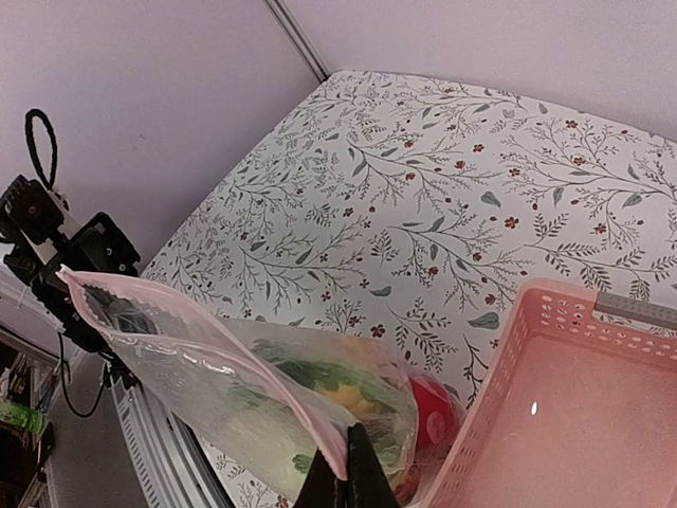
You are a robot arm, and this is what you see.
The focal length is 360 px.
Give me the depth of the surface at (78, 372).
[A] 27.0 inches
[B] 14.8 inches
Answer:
[A]
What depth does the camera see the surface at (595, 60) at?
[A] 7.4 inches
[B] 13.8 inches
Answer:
[B]
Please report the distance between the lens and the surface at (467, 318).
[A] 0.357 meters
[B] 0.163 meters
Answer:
[A]
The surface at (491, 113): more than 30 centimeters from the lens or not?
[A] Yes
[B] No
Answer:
[A]
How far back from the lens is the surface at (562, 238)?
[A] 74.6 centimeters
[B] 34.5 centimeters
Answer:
[B]
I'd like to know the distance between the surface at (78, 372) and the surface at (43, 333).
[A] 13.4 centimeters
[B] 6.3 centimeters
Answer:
[A]
